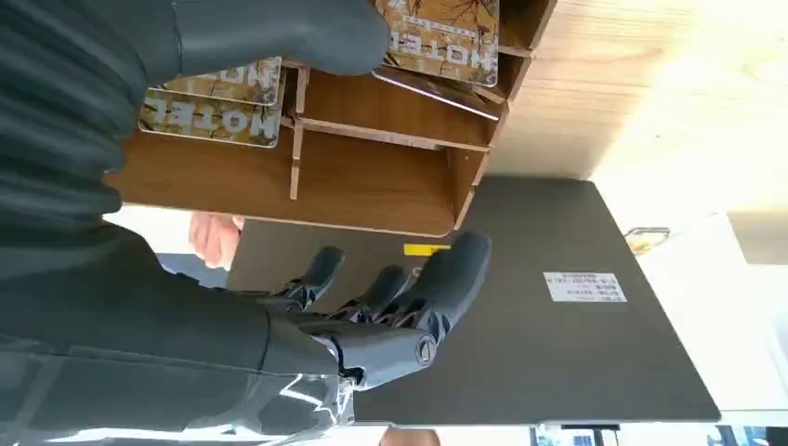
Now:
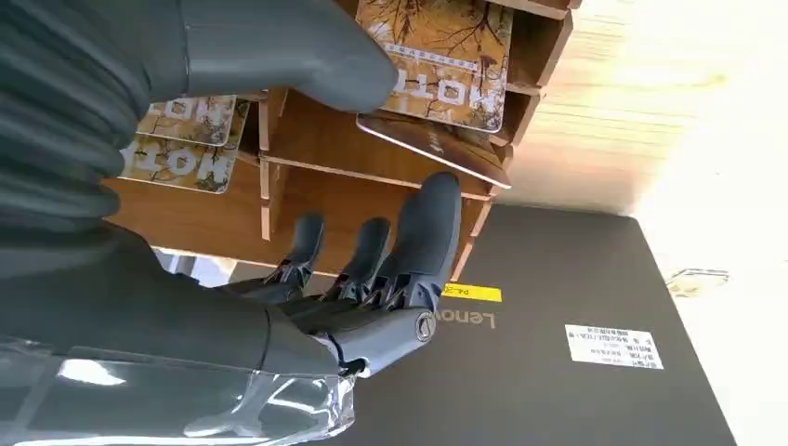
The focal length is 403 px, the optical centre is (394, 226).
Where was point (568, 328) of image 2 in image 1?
[546, 275]
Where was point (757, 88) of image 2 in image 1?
[691, 60]
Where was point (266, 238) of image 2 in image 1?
[293, 198]
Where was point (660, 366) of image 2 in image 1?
[624, 300]
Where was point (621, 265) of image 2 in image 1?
[585, 221]
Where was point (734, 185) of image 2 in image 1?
[674, 147]
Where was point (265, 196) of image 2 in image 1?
[296, 157]
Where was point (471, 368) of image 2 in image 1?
[467, 314]
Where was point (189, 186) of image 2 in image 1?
[244, 141]
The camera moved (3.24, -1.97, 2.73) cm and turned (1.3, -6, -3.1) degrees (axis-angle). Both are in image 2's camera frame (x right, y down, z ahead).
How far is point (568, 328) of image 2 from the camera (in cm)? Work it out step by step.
Same point in image 1: (546, 275)
Lens distortion: small
Without the rotation = (546, 275) rotated by (-1.3, 6, 3.1) degrees = (594, 297)
Parallax in y = 297 − 328 = -31 px
Pixels from centre = 297 − 226 = 71 px
Depth = (focal length × move down − pixels from centre × move ahead) ÷ parallax = (403 × (-1.97) − 71 × 2.73) ÷ (-31) = (-793.91 − 193.83) ÷ (-31) = -987.74 ÷ (-31) = 31.9 cm
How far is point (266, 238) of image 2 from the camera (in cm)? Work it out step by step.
Same point in image 1: (293, 198)
Lens distortion: small
Without the rotation = (293, 198) rotated by (-1.3, 6, 3.1) degrees = (338, 203)
Parallax in x = 338 − 266 = 72 px
Pixels from centre = 338 − 394 = -56 px
Depth = (focal length × move right − pixels from centre × move ahead) ÷ parallax = (403 × 3.24 − (-56) × 2.73) ÷ 72 = (1305.72 − (-152.88)) ÷ 72 = 1458.6 ÷ 72 = 20.3 cm
